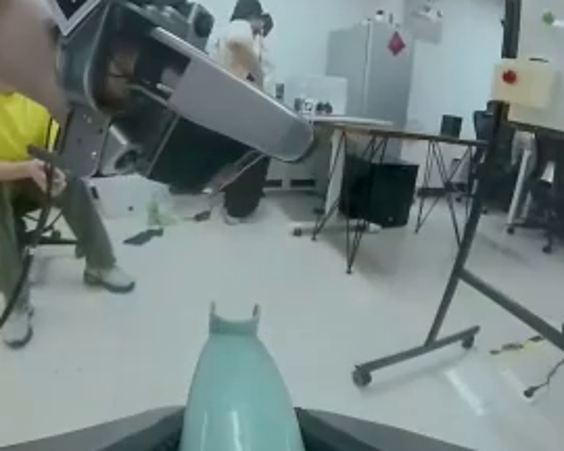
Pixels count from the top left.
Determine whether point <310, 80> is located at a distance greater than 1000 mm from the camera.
yes
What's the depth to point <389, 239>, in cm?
268.4 cm
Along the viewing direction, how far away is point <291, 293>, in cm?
178.3 cm
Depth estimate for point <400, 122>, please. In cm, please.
322.5 cm
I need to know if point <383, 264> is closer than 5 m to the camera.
yes
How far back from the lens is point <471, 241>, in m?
1.030 m
